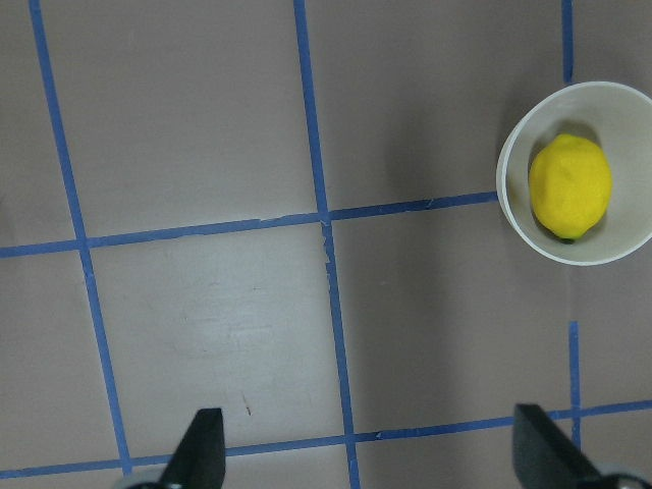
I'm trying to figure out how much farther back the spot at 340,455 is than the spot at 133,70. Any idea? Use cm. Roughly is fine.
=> about 7 centimeters
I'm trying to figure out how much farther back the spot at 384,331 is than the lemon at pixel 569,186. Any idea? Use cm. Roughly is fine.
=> about 8 centimeters
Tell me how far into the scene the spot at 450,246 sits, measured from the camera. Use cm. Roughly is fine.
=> about 47 centimeters
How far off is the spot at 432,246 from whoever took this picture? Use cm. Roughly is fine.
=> about 47 centimeters
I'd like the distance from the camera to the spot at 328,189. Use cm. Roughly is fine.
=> about 46 centimeters
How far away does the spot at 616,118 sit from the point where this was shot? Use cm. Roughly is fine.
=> about 42 centimeters
